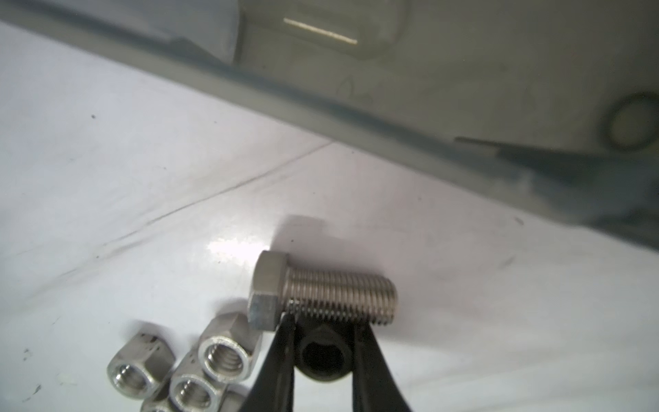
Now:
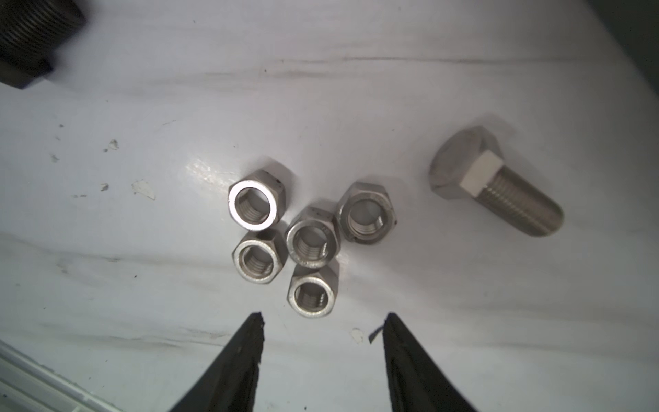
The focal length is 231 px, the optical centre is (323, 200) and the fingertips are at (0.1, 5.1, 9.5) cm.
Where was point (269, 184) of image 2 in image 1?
[137, 355]
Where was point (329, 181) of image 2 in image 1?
[194, 322]
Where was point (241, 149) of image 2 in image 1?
[115, 322]
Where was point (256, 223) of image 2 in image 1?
[144, 391]
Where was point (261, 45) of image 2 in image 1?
[84, 239]
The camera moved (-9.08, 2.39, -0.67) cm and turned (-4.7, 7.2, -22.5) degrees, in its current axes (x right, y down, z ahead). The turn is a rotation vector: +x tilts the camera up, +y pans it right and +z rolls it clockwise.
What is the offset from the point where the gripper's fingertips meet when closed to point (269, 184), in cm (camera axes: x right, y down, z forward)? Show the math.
In image 1: (137, 355)
Lens distortion: small
Corrected for the turn = (137, 355) rotated by (4.7, -7.2, 22.5) degrees = (45, 253)
Shift in x = 45 − 269 = -224 px
Pixels from centre = 45 − 323 = -278 px
Depth = (focal length × move right − pixels from centre × move ahead) ÷ shift = (231 × (-9.08) − (-278) × (-0.67)) ÷ (-224) = (-2097.48 − 186.26) ÷ (-224) = -2283.74 ÷ (-224) = 10.2 cm
Right of the camera = (x − centre x) × depth ÷ focal length = (269 − 323) × 10.2 ÷ 231 = -2.4 cm
Down from the camera = (y − centre y) × depth ÷ focal length = (184 − 200) × 10.2 ÷ 231 = -0.7 cm
Offset = (right, down, depth) − fingertips = (-2.4, -0.7, 10.2) − (0.1, 5.1, 9.5) = (-2.5, -5.8, 0.7) cm
Would closing now pinch that exact spot? no
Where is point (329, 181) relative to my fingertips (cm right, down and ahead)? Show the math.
In image 1: (194, 322)
Lens distortion: small
Corrected for the turn = (194, 322) rotated by (4.7, -7.2, 22.5) degrees = (121, 242)
Shift in x = 121 − 329 = -208 px
Pixels from centre = 121 − 323 = -202 px
Depth = (focal length × move right − pixels from centre × move ahead) ÷ shift = (231 × (-9.08) − (-202) × (-0.67)) ÷ (-208) = (-2097.48 − 135.34) ÷ (-208) = -2232.82 ÷ (-208) = 10.7 cm
Right of the camera = (x − centre x) × depth ÷ focal length = (329 − 323) × 10.7 ÷ 231 = 0.3 cm
Down from the camera = (y − centre y) × depth ÷ focal length = (181 − 200) × 10.7 ÷ 231 = -0.9 cm
Offset = (right, down, depth) − fingertips = (0.3, -0.9, 10.7) − (0.1, 5.1, 9.5) = (0.2, -6.0, 1.2) cm
Would closing now pinch that exact spot? no
